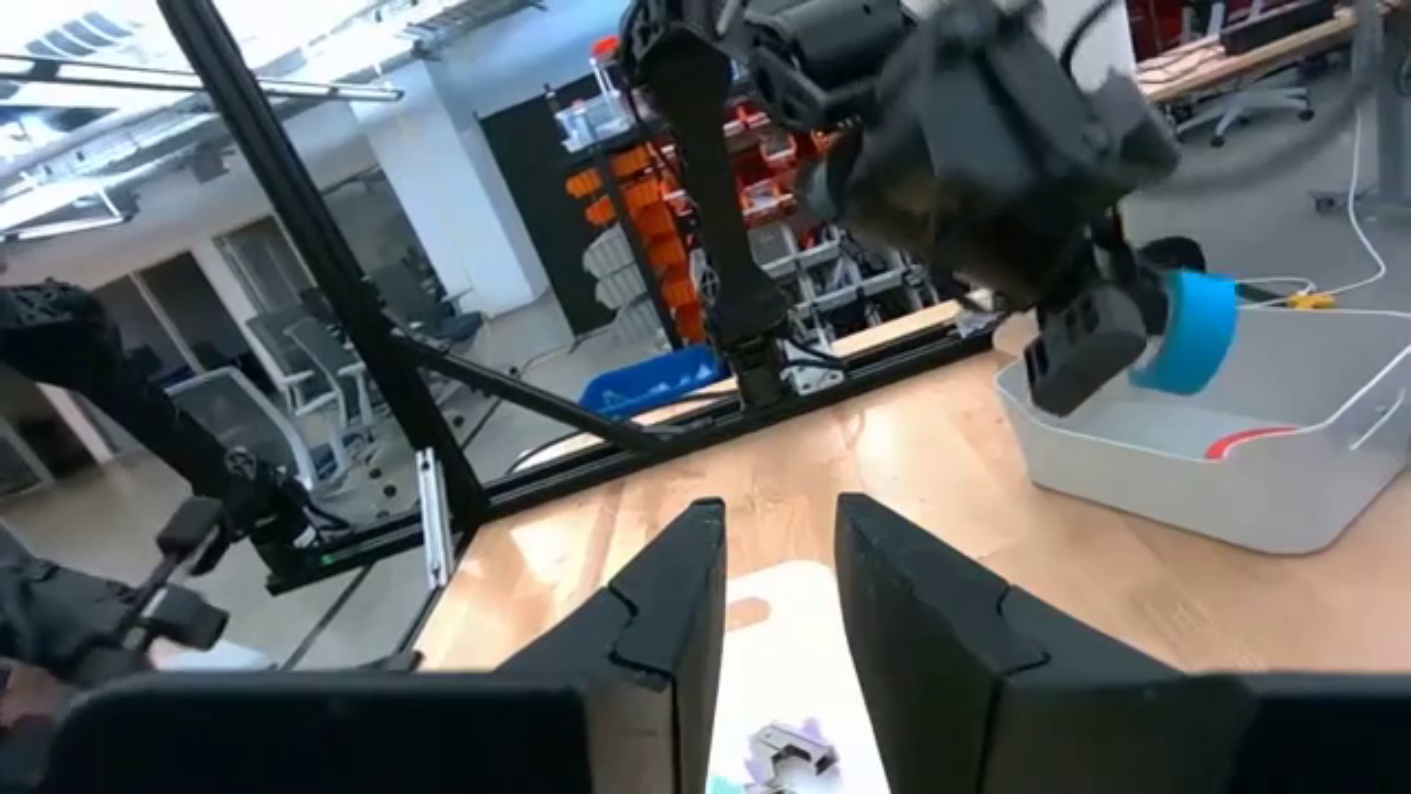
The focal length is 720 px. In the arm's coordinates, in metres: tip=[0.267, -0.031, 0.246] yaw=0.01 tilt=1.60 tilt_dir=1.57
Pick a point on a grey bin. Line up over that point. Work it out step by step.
Grey bin: at (1301, 497)
Going straight down, the gripper lands: below the picture
Gap right in the picture ≈ 0.232 m
Gap up in the picture ≈ 0.228 m
Picture right, in the arm's axes = (cos(yaw), sin(yaw)) = (cos(0.01), sin(0.01)) = (1.000, 0.010)
Picture up, in the arm's axes = (-sin(yaw), cos(yaw)) = (-0.010, 1.000)
Move = gap right × picture right + gap up × picture up = 0.232 × (1.000, 0.010) + 0.228 × (-0.010, 1.000) = (0.230, 0.230) m
New position = tip + move = (0.267, -0.031) + (0.230, 0.230) = (0.497, 0.199) m
Distance to move = √(0.230² + 0.230²) = 0.325 m
Lined up before moving (within 0.02 m)? 0.325 ≥ 0.02, so no
